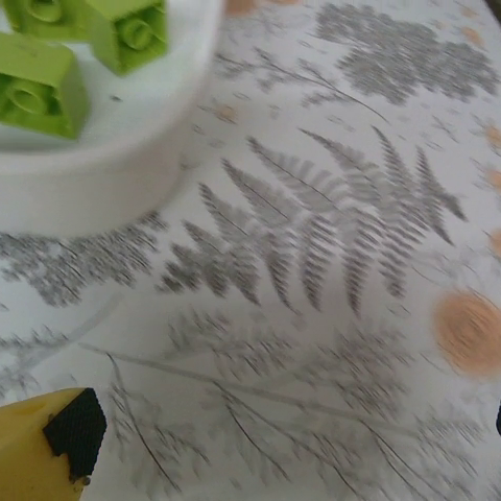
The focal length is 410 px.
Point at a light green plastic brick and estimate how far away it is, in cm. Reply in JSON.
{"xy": [28, 78], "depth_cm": 14.7}
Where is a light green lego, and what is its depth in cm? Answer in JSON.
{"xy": [49, 20], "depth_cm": 18.5}
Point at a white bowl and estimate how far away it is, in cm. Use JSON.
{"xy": [28, 182], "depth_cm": 11.1}
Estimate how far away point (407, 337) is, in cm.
17.7
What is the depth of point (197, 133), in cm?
19.7
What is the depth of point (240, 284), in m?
0.169
